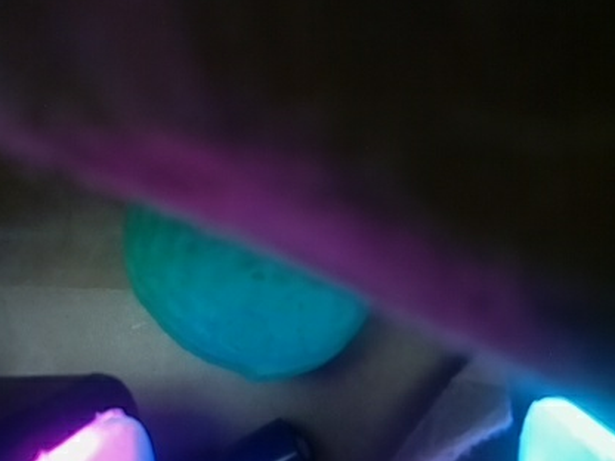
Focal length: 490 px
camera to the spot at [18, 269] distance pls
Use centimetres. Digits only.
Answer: 9.3
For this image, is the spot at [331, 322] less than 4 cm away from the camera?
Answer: no
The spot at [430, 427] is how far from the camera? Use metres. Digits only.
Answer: 0.088
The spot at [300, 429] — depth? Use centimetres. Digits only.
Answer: 8.9
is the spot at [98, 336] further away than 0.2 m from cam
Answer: no
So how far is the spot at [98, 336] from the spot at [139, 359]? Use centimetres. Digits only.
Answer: 0.9
